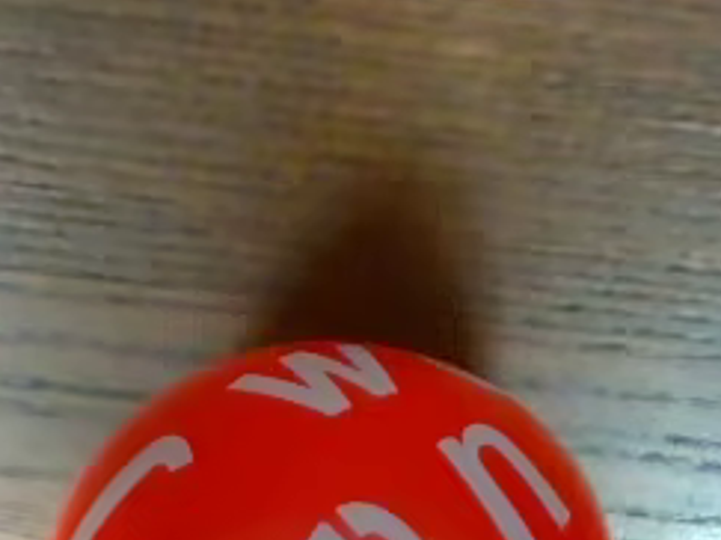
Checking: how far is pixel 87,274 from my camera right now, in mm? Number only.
114
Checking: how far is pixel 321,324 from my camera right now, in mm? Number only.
115
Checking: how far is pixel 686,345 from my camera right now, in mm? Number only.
114
